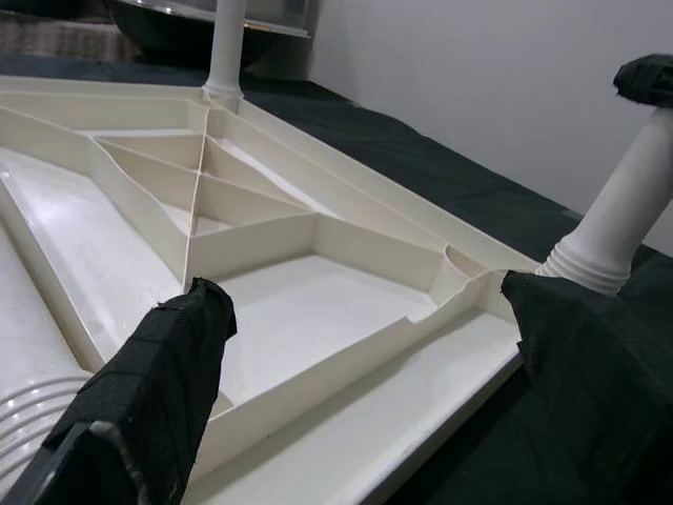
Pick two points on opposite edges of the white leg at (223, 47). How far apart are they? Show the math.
Actual size ≈ 3.5 cm
Edges: (212, 47), (241, 48)
Size in the image = √((241 - 212)² + (48 - 47)²) = 29 px
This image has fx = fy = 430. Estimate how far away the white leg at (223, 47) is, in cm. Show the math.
Distance = focal length · actual size / size in the image = 430 · 3.5 / 29 = 51.9 cm
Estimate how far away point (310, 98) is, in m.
0.829
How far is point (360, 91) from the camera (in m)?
0.866
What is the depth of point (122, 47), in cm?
91.5
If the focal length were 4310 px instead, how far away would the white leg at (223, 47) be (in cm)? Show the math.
Distance = focal length · actual size / size in the image = 4310 · 3.5 / 29 = 520.2 cm
